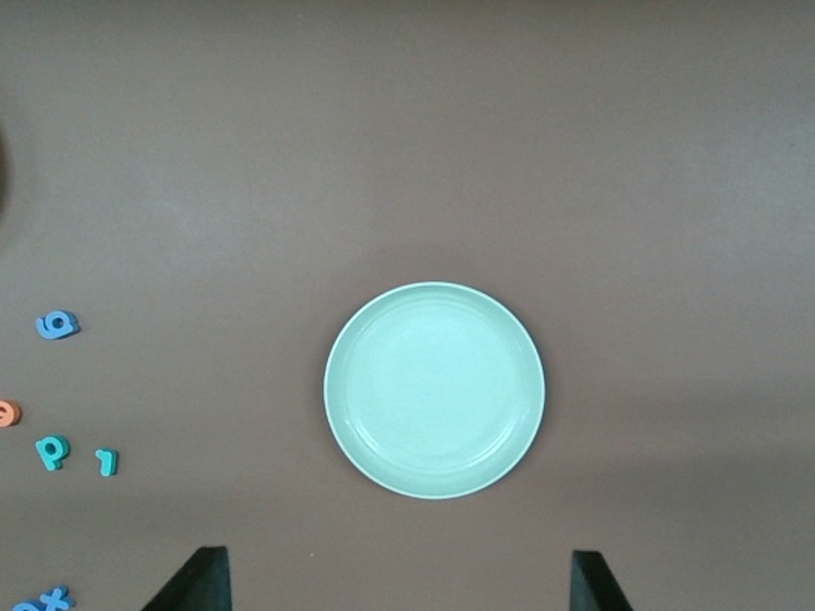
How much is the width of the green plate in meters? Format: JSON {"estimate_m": 0.200}
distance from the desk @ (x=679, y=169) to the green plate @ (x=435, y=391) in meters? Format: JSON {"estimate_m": 0.298}
